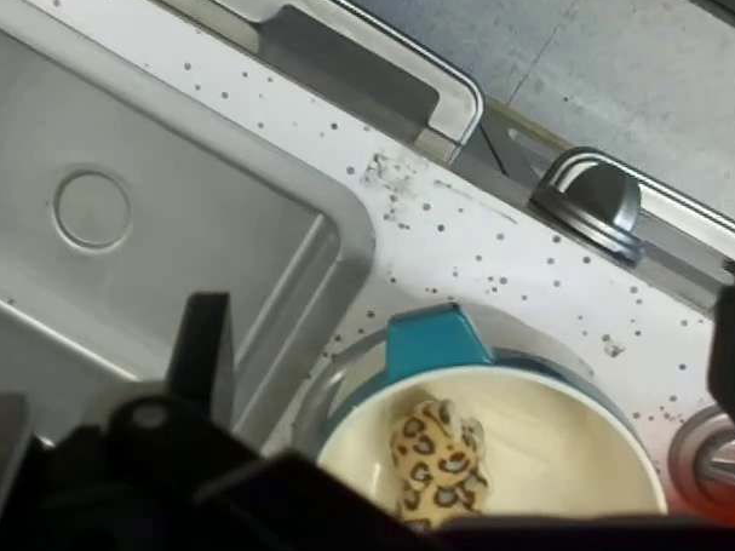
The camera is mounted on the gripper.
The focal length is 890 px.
Please give distance of the dark scuff seen at x=394, y=183 from the point at x=569, y=547. [cm]

28.6

Report the point-to-point distance between the point at x=290, y=377 and the point at x=708, y=227. [cm]

25.3

Could you tell me how far apart the point at x=136, y=435 and the point at x=45, y=7 really are (cm)?

29.8

the camera and the dark scuff seen at x=394, y=183 more than 70 cm apart? Answer yes or no.

No

Range to the point at x=569, y=547 (cm)?

9.5

